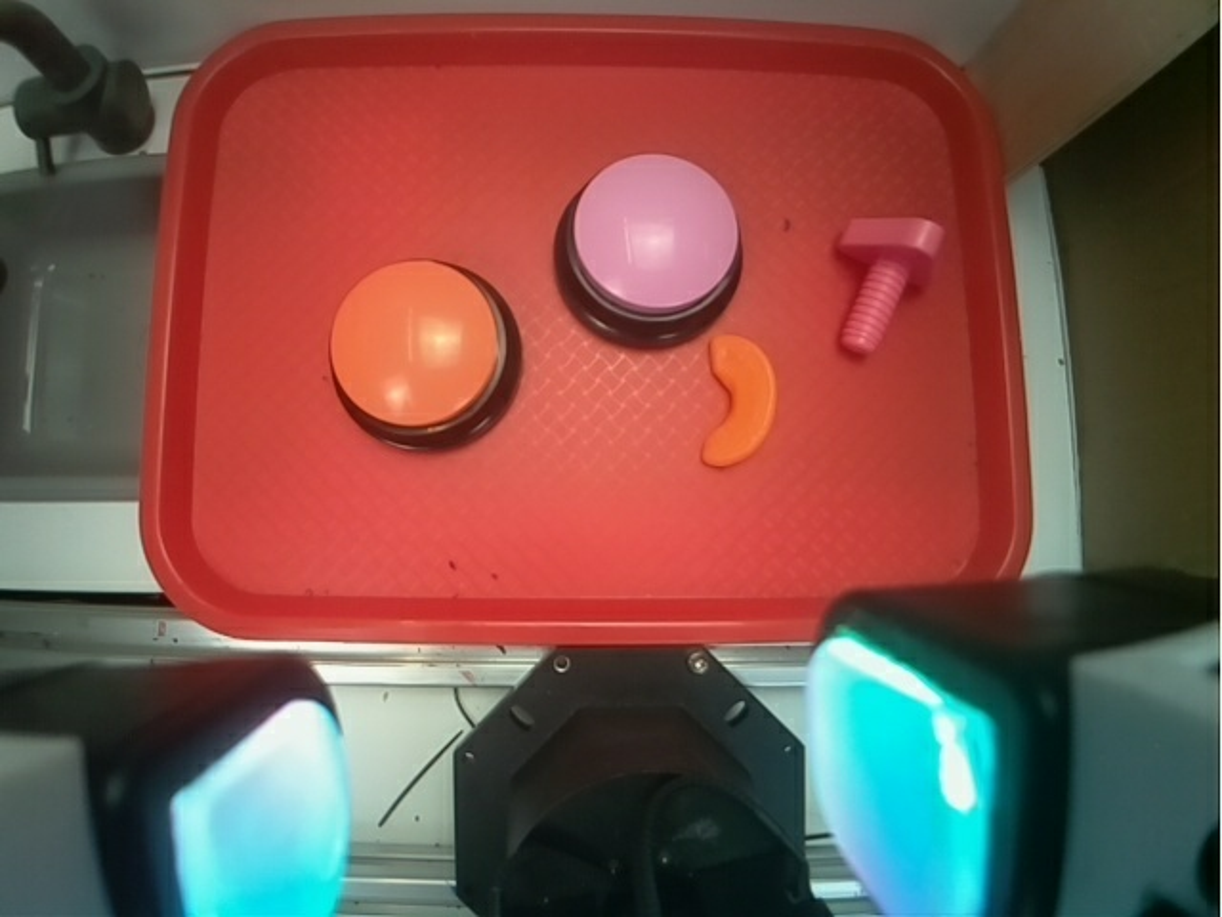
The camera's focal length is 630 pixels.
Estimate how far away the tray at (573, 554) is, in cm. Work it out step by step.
Actual size ~ 41.1 cm
Edges: (153, 330), (1016, 330)
Size in the image = 1016 - 153 = 863 px
Depth = focal length * actual size / size in the image = 630 * 41.1 / 863 = 30.0 cm
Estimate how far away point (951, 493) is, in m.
0.30
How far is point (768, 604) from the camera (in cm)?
29.1
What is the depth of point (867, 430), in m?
0.30
